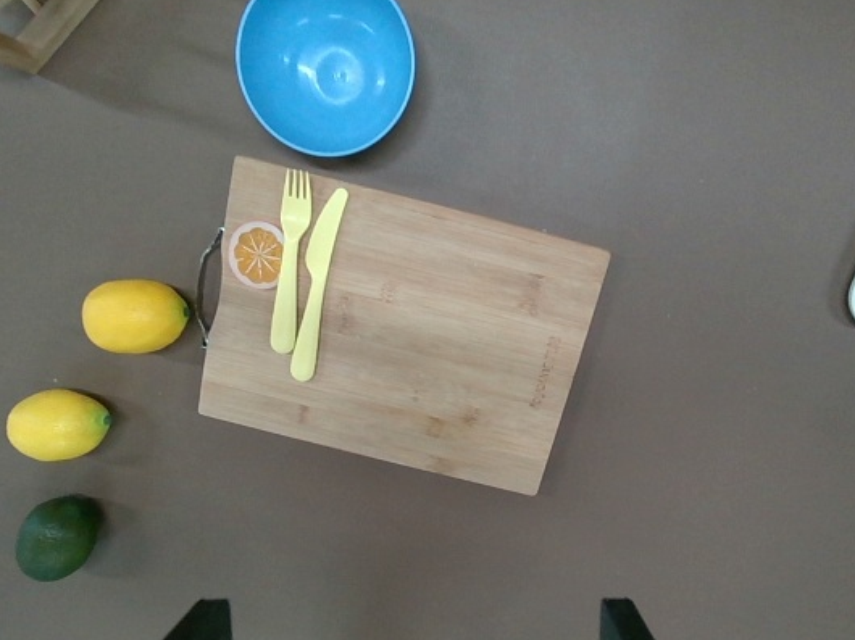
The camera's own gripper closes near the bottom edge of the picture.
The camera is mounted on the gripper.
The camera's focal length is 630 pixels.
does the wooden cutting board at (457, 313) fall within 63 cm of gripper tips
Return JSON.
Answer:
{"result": true}
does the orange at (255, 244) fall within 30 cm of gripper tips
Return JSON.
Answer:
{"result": false}
